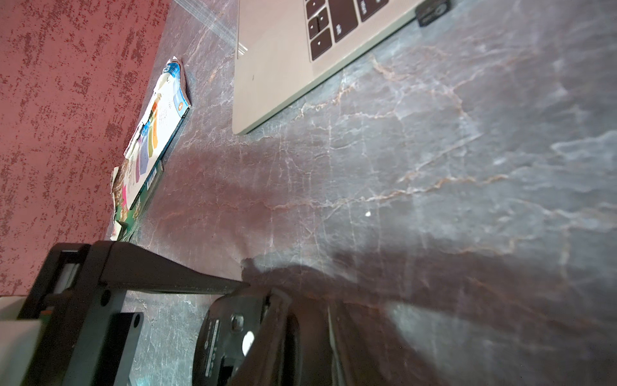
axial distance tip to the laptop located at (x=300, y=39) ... 5.1 in.
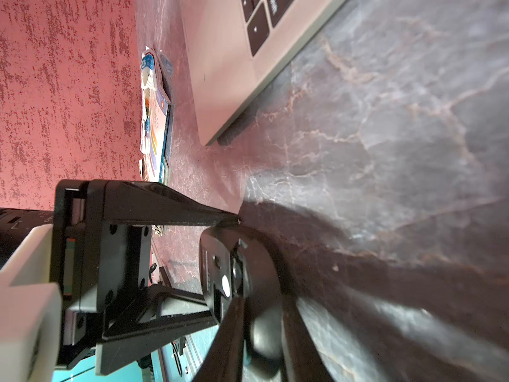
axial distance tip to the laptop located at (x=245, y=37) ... 3.0 in.
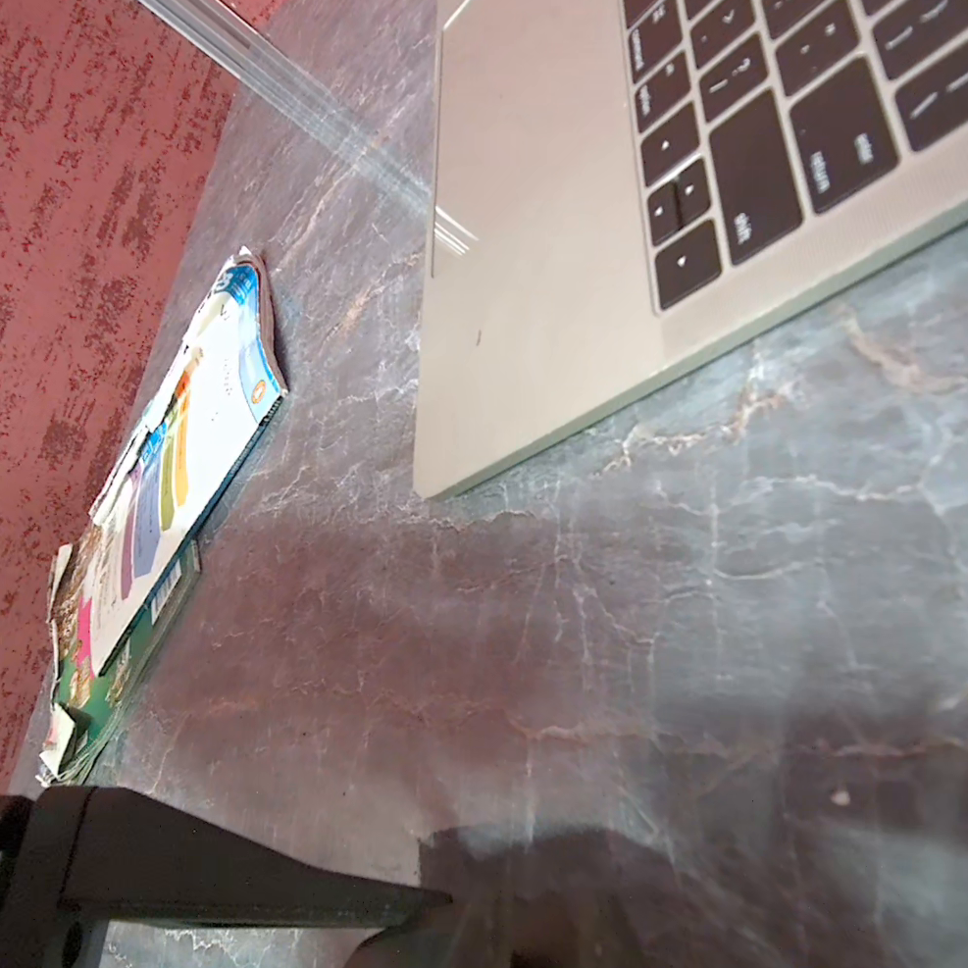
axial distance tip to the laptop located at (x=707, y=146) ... 4.8 in.
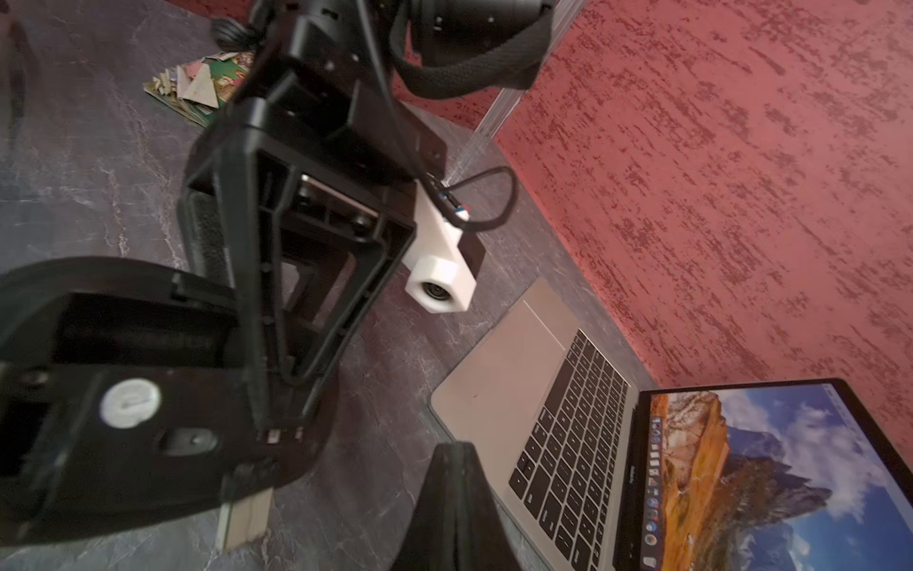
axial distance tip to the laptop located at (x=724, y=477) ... 5.4 in.
